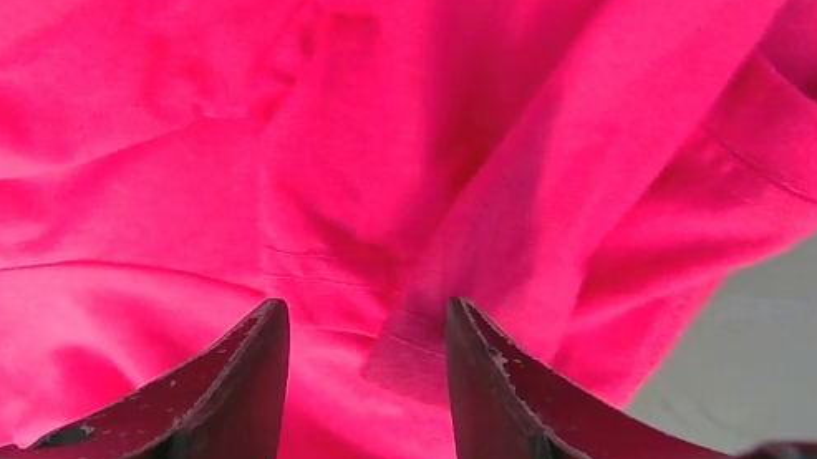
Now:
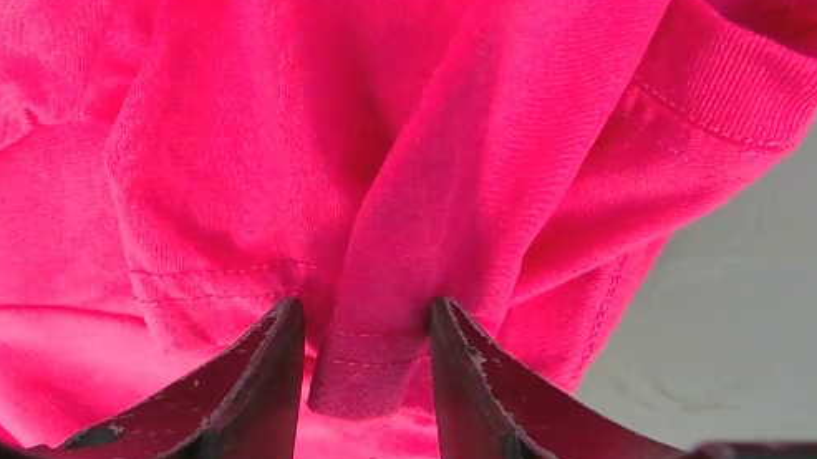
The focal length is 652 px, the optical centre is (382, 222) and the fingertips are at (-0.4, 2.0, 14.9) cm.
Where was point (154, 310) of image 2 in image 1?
[275, 283]
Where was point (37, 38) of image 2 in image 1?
[213, 46]
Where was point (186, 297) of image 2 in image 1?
[303, 276]
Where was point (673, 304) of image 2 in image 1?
[726, 335]
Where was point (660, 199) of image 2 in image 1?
[729, 241]
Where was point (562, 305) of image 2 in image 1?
[628, 327]
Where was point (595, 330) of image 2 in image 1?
[653, 352]
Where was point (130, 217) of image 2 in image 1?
[269, 202]
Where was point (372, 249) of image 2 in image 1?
[450, 250]
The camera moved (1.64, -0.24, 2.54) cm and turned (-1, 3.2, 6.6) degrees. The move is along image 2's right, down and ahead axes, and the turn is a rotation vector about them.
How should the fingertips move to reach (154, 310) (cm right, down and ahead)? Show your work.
In image 1: (275, 283)
Lens distortion: small
Without the rotation = (275, 283) rotated by (1, -3.2, -6.6) degrees = (245, 286)
Disparity in x = 245 - 154 = 91 px
Pixels from centre = 245 - 382 = -137 px
Depth = (focal length · move right - pixels from centre · move ahead) / disparity = (652 · 1.64 - (-137) · 2.54) / 91 = (1069.28 - (-347.98)) / 91 = 1417.26 / 91 = 15.6 cm
Right of the camera = (x - centre x) · depth / focal length = (154 - 382) · 15.6 / 652 = -5.5 cm
Down from the camera = (y - centre y) · depth / focal length = (310 - 222) · 15.6 / 652 = 2.1 cm
From the fingertips = (right, down, depth) - fingertips = (-5.5, 2.1, 15.6) - (-0.4, 2.0, 14.9) = (-5.1, 0.1, 0.7) cm
If I closed now, would that point be between the fingertips? no
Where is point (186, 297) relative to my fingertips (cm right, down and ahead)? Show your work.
In image 1: (303, 276)
Lens distortion: small
Without the rotation = (303, 276) rotated by (1, -3.2, -6.6) degrees = (272, 276)
Disparity in x = 272 - 186 = 86 px
Pixels from centre = 272 - 382 = -110 px
Depth = (focal length · move right - pixels from centre · move ahead) / disparity = (652 · 1.64 - (-110) · 2.54) / 86 = (1069.28 - (-279.4)) / 86 = 1348.68 / 86 = 15.7 cm
Right of the camera = (x - centre x) · depth / focal length = (186 - 382) · 15.7 / 652 = -4.7 cm
Down from the camera = (y - centre y) · depth / focal length = (297 - 222) · 15.7 / 652 = 1.8 cm
From the fingertips = (right, down, depth) - fingertips = (-4.7, 1.8, 15.7) - (-0.4, 2.0, 14.9) = (-4.3, -0.2, 0.8) cm
If I closed now, would that point be between the fingertips? maybe
